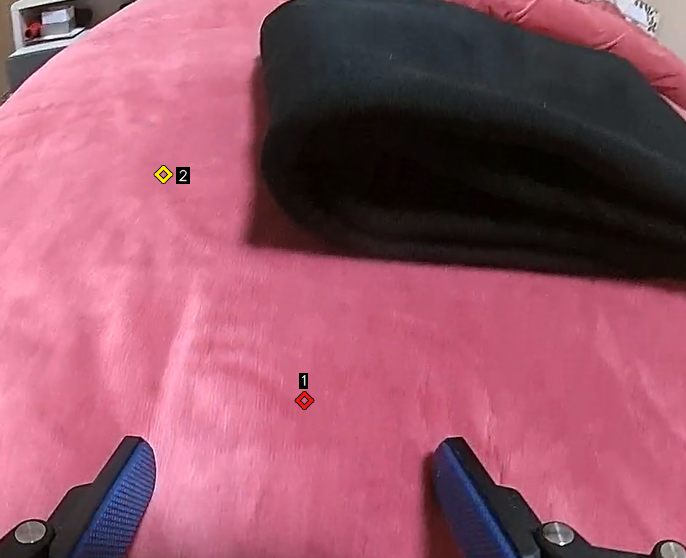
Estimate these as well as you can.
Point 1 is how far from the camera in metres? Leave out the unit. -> 0.124
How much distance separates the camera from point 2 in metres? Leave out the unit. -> 0.194
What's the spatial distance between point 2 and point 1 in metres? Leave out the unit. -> 0.133
